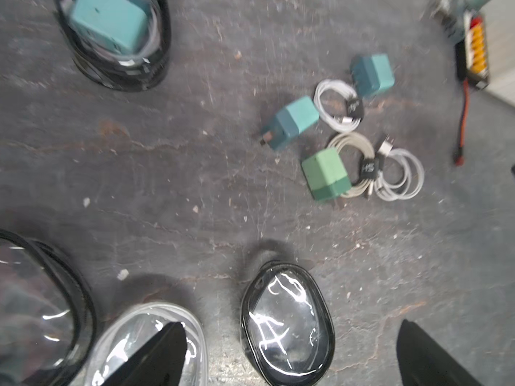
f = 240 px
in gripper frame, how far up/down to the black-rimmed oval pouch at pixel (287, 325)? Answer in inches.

down by 5.2 in

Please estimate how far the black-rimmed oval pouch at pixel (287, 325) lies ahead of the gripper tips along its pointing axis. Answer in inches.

about 4.1 in

